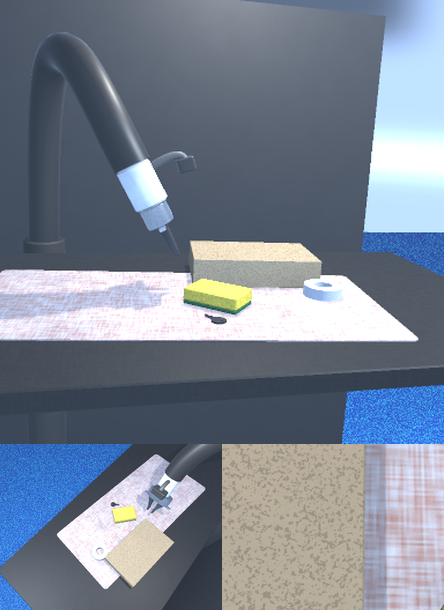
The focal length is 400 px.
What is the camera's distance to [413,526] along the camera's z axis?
0.723ft

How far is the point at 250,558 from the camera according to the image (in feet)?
0.536

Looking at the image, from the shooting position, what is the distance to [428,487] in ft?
0.752

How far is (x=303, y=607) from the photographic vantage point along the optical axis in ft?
0.508

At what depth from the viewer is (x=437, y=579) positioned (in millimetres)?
208
